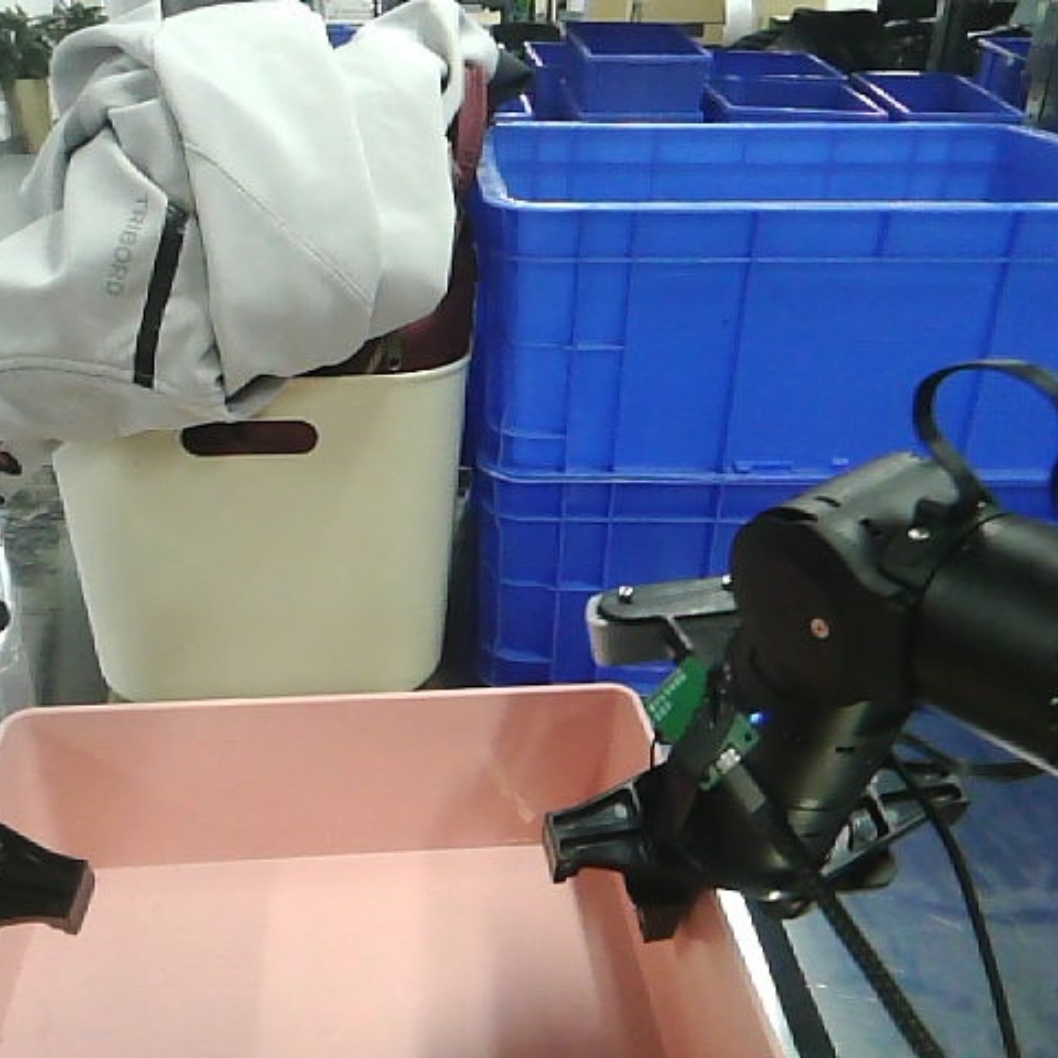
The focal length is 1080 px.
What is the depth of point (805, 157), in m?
0.86
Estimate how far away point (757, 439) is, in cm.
63.8
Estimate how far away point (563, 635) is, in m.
0.70
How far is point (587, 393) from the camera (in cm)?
62.8
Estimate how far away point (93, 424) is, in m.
0.55
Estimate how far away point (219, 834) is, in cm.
58.1
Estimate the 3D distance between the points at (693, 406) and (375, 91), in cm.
24.8
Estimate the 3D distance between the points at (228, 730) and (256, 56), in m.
0.34
